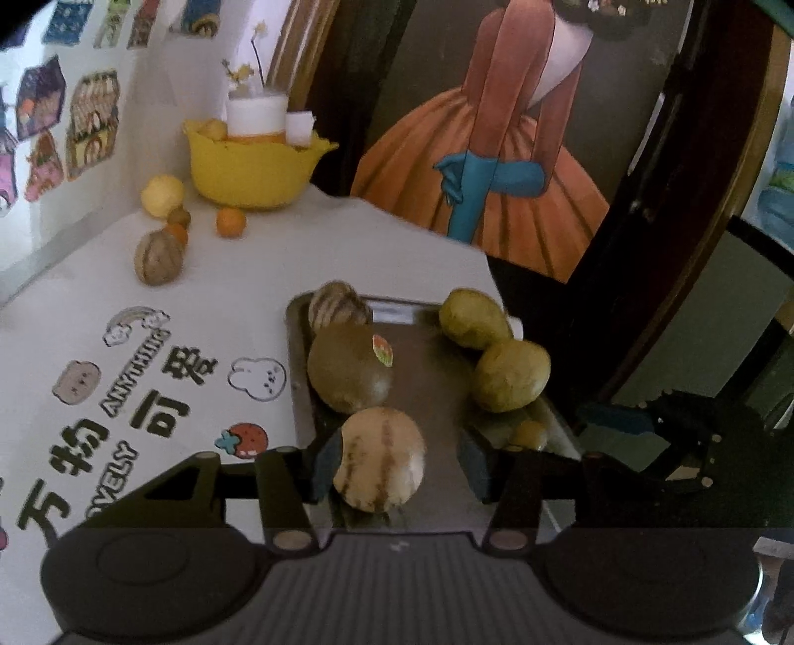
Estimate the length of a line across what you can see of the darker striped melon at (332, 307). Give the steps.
Physical span ≈ 4.3 cm
Edge pixels: (307, 314), (362, 299)
Apparent span = √((362 - 307)² + (314 - 299)²) = 57 px
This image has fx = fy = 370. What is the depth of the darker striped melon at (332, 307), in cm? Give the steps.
Distance = focal length · physical span / apparent span = 370 · 4.3 / 57 = 27.9 cm
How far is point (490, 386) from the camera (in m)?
0.257
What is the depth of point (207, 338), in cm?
25.0
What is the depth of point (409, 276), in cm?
43.2
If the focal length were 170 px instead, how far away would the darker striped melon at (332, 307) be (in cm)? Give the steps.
Distance = focal length · physical span / apparent span = 170 · 4.3 / 57 = 12.8 cm
